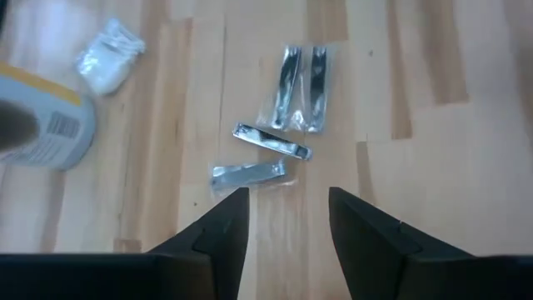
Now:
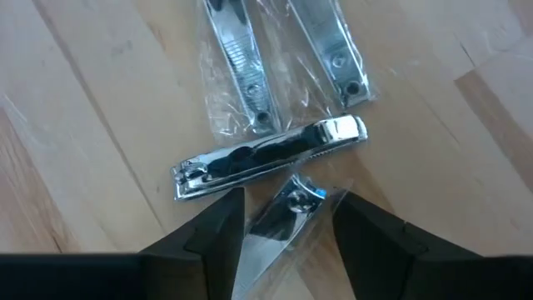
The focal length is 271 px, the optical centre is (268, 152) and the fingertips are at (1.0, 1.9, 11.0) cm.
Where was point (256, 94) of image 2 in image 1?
[280, 111]
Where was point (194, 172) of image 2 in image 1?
[243, 130]
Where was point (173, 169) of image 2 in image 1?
[237, 122]
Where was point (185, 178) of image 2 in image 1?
[238, 130]
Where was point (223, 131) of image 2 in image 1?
[260, 121]
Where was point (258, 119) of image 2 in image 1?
[275, 121]
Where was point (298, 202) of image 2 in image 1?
[276, 171]
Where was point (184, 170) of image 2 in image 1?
[240, 127]
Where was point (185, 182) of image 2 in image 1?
[237, 132]
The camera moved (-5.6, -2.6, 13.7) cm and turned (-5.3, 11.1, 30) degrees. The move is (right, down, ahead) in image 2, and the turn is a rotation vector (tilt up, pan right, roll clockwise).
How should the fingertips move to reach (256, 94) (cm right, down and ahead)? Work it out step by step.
Same point in image 1: (280, 111)
Lens distortion: small
With the camera's turn undone = (280, 111) rotated by (5.3, -11.1, -30) degrees = (200, 98)
Parallax in x = 200 - 256 = -56 px
Pixels from centre = 200 - 268 = -68 px
Depth = (focal length * move right - pixels from centre * move ahead) / parallax = (271 * (-5.6) - (-68) * 13.7) / (-56) = (-1517.6 - (-931.6)) / (-56) = -586 / (-56) = 10.5 cm
Right of the camera = (x - centre x) * depth / focal length = (256 - 268) * 10.5 / 271 = -0.5 cm
Down from the camera = (y - centre y) * depth / focal length = (94 - 152) * 10.5 / 271 = -2.2 cm
Offset = (right, down, depth) - fingertips = (-0.5, -2.2, 10.5) - (1.0, 1.9, 11.0) = (-1.5, -4.1, -0.5) cm
Is that point where the fingertips would close? no
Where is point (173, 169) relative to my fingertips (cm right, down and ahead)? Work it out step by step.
Same point in image 1: (237, 122)
Lens distortion: small
With the camera's turn undone = (237, 122) rotated by (5.3, -11.1, -30) degrees = (165, 130)
Parallax in y = 130 - 169 = -39 px
Pixels from centre = 130 - 152 = -22 px
Depth = (focal length * move down - pixels from centre * move ahead) / parallax = (271 * (-2.6) - (-22) * 13.7) / (-39) = (-704.6 - (-301.4)) / (-39) = -403.2 / (-39) = 10.3 cm
Right of the camera = (x - centre x) * depth / focal length = (173 - 268) * 10.3 / 271 = -3.6 cm
Down from the camera = (y - centre y) * depth / focal length = (169 - 152) * 10.3 / 271 = 0.6 cm
Offset = (right, down, depth) - fingertips = (-3.6, 0.6, 10.3) - (1.0, 1.9, 11.0) = (-4.6, -1.3, -0.7) cm
Is that point where the fingertips would close? maybe
